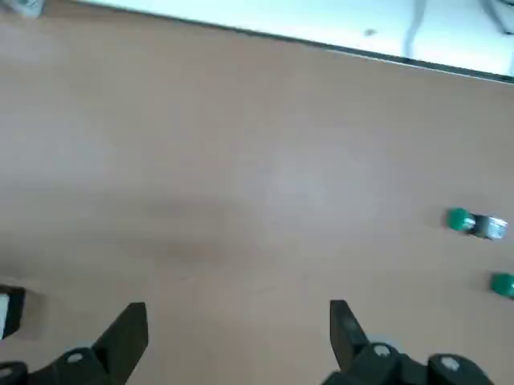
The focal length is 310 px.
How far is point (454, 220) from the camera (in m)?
0.500
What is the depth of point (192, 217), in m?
0.503
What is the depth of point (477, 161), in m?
0.520
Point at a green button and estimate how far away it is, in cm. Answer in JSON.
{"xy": [500, 284], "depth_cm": 50.4}
